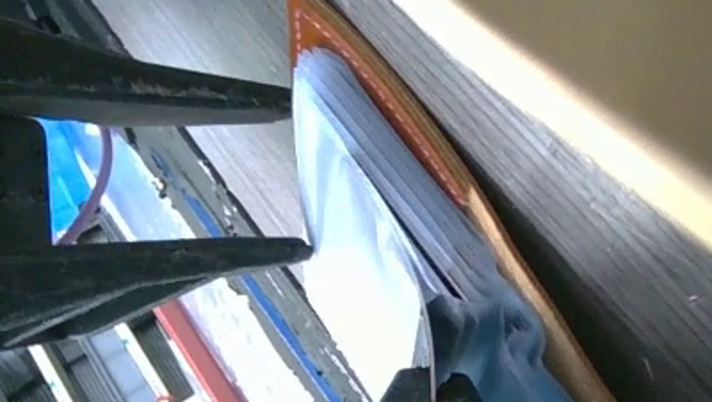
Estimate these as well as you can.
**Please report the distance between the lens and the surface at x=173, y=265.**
Maybe 18 centimetres.

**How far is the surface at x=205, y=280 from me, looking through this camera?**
It's about 19 centimetres away.

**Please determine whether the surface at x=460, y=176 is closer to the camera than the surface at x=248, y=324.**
yes

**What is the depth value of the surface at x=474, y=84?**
Roughly 12 centimetres from the viewpoint.

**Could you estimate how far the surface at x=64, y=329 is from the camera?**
21 centimetres, roughly.

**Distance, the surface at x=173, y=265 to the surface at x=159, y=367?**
Around 414 centimetres, point to point.

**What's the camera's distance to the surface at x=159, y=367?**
About 410 centimetres from the camera.

